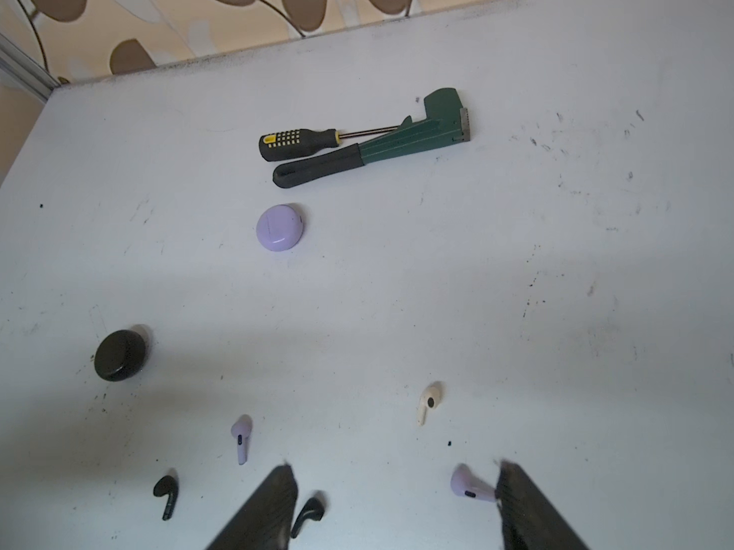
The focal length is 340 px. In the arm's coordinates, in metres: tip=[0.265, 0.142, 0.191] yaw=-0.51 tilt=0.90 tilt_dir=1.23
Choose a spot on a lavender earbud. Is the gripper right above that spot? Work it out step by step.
Lavender earbud: pixel (241, 429)
Spot straight below the gripper: (441, 461)
Offset right in the picture ≈ -0.170 m
Offset up in the picture ≈ 0.024 m
Picture right, in the arm's axes = (cos(yaw), sin(yaw)) = (cos(-0.51), sin(-0.51)) = (0.873, -0.488)
Picture up, in the arm's axes = (-sin(yaw), cos(yaw)) = (0.488, 0.873)
Move = offset right × picture right + offset up × picture up = -0.170 × (0.873, -0.488) + 0.024 × (0.488, 0.873) = (-0.137, 0.104) m
Goal = tip + move = (0.265, 0.142) + (-0.137, 0.104) = (0.128, 0.246) m
Length of the move = √((-0.137)² + 0.104²) = 0.172 m
Lined up (within 0.02 m)? 0.172 ≥ 0.02, so no
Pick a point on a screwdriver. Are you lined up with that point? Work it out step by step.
Screwdriver: pixel (294, 143)
Spot straight below the gripper: (441, 461)
Offset right in the picture ≈ -0.143 m
Offset up in the picture ≈ 0.304 m
Picture right, in the arm's axes = (cos(yaw), sin(yaw)) = (cos(-0.51), sin(-0.51)) = (0.873, -0.488)
Picture up, in the arm's axes = (-sin(yaw), cos(yaw)) = (0.488, 0.873)
Move = offset right × picture right + offset up × picture up = -0.143 × (0.873, -0.488) + 0.304 × (0.488, 0.873) = (0.024, 0.335) m
Goal = tip + move = (0.265, 0.142) + (0.024, 0.335) = (0.289, 0.477) m
Length of the move = √(0.024² + 0.335²) = 0.336 m
Lined up (within 0.02 m)? 0.336 ≥ 0.02, so no
